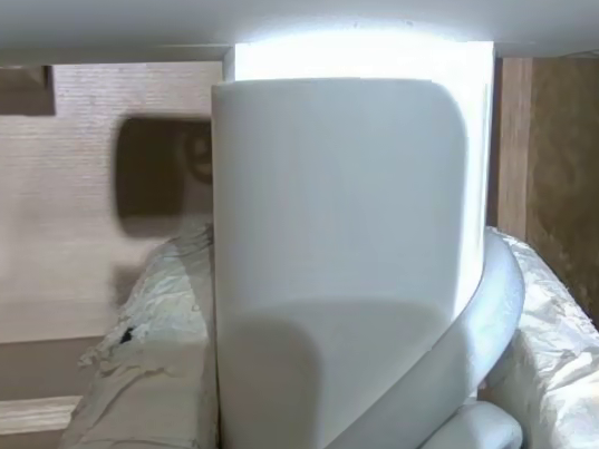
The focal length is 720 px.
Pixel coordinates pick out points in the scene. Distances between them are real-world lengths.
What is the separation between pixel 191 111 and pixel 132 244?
0.316ft

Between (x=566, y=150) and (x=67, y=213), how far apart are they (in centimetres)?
36.5

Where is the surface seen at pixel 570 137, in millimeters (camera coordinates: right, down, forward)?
(202, -64, 548)

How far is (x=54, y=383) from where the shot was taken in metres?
0.392

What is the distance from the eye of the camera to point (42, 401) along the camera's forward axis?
1.206 feet

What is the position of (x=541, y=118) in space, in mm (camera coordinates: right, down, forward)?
(192, -83, 583)

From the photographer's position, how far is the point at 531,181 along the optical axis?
0.598m

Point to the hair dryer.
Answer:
[345,311]

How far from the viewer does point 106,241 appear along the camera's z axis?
1.566ft

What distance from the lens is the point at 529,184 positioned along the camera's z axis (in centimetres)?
60.1

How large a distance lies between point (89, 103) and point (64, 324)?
146mm

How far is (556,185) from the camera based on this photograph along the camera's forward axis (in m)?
0.568

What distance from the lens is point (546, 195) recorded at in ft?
1.906

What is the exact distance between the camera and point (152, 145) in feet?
1.576
